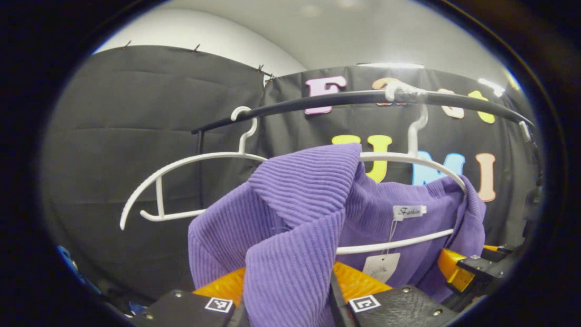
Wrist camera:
Along the camera's viewing axis, the purple sweater near [313, 216] is 8.3 cm out.
The distance from the camera to point [165, 211] comes out to 66.2 cm.
In this photo, of the dark rail near [361, 97] and point [287, 255], the one closer to the camera is point [287, 255].
Point [390, 204] sits 16.4 cm from the camera.
Between point [372, 84] and point [233, 251], the nearer to the camera turns out to be point [233, 251].
Of point [183, 280] and point [194, 257], the more distant from the viewpoint is point [183, 280].
